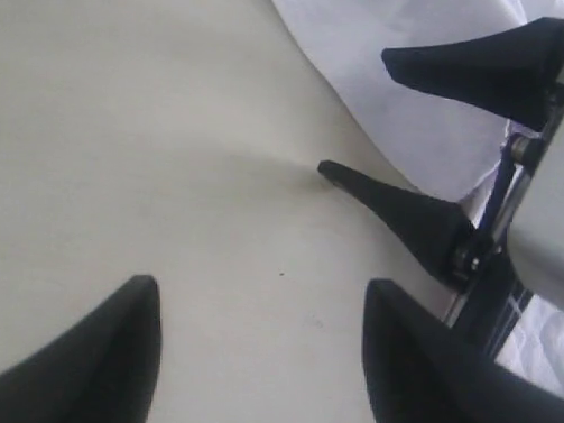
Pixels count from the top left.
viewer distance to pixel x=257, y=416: 212 millimetres
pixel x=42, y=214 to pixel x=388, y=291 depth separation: 89 millimetres
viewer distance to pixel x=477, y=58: 198 millimetres
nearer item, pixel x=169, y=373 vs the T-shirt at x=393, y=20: pixel x=169, y=373
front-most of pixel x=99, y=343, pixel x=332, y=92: pixel x=99, y=343
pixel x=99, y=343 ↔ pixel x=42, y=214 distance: 129 millimetres
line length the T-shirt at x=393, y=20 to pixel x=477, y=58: 97 millimetres
